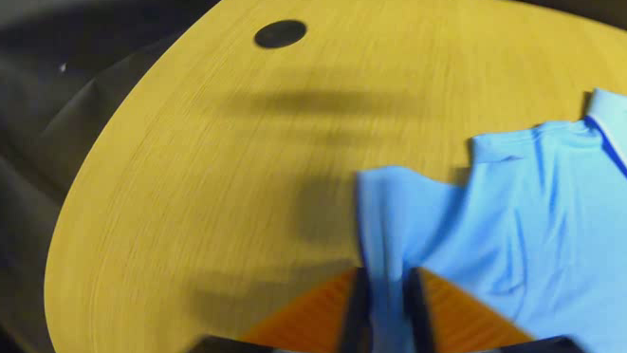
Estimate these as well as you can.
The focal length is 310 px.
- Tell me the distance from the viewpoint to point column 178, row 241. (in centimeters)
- About 17.5 centimeters
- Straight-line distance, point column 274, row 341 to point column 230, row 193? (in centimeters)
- About 11.6 centimeters
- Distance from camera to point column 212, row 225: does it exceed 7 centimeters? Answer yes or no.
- Yes
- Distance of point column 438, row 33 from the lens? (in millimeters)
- About 230 millimeters
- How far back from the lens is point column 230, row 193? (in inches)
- About 7.3 inches
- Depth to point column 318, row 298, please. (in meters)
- About 0.117 meters
